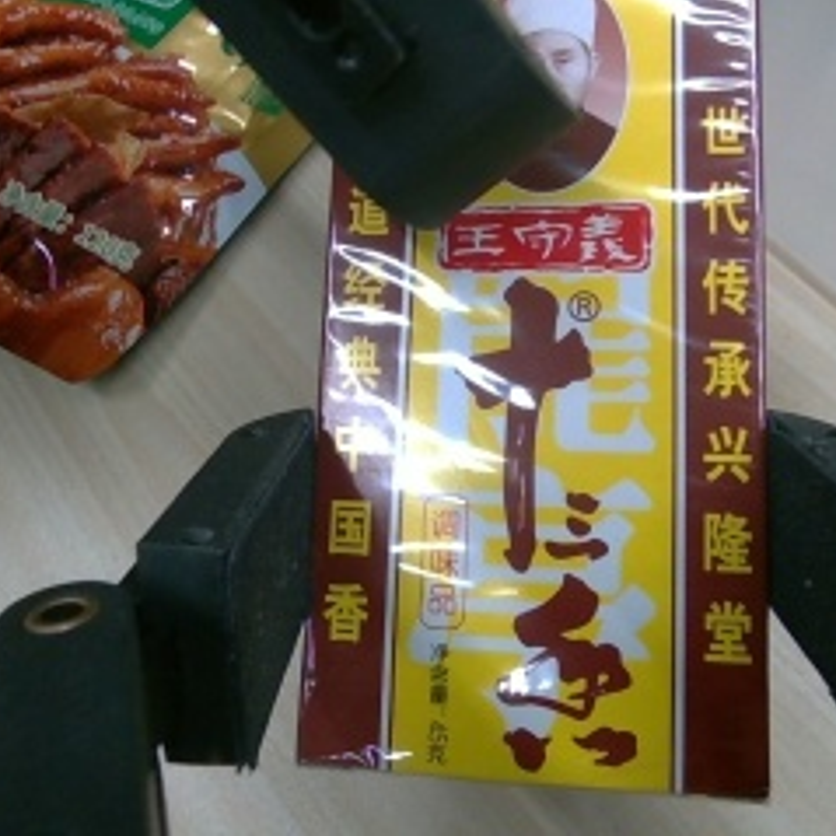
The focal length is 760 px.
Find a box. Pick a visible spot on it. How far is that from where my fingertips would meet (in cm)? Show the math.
Where the fingertips would meet: at (527, 459), depth ≈ 11.2 cm
Box: at (536, 631), depth ≈ 8.1 cm
Forward = object depth - fingertip depth = 8.1 - 11.2 = -3.1 cm
Right of the fingertips ≈ -0.1 cm
Down from the fingertips ≈ 1.7 cm
Total distance = sqrt(forward^2 + right^2 + down^2) = sqrt((-3.1)^2 + (-0.1)^2 + 1.7^2) = 3.5 cm
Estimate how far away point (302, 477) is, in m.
0.083
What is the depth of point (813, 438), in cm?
7.9
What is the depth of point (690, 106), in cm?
8.7
